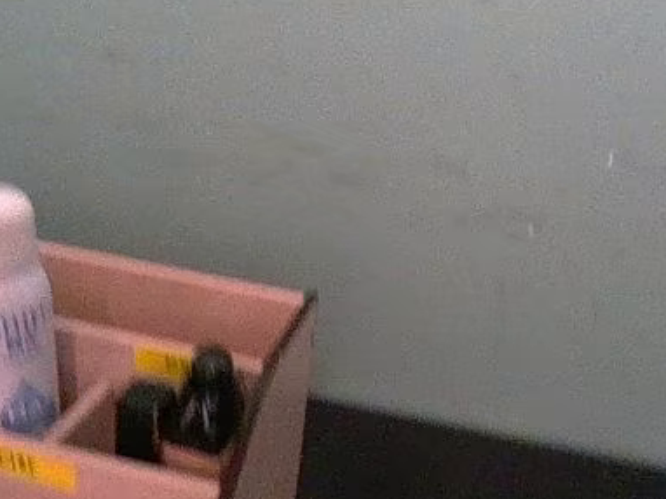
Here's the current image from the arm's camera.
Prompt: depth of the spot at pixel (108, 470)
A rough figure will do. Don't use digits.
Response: Ten inches

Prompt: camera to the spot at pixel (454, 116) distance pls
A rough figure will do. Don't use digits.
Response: Seventeen inches

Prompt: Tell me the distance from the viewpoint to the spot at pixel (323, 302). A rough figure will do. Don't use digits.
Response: Nineteen inches

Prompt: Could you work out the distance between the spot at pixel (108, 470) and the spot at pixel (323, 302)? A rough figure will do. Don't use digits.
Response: Ten inches

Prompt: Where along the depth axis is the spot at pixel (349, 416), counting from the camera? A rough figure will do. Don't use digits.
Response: Nineteen inches

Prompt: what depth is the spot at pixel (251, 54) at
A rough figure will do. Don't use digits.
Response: Seventeen inches

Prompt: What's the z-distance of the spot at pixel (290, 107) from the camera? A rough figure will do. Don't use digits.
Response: Seventeen inches

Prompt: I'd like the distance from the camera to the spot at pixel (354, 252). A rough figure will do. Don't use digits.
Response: Eighteen inches

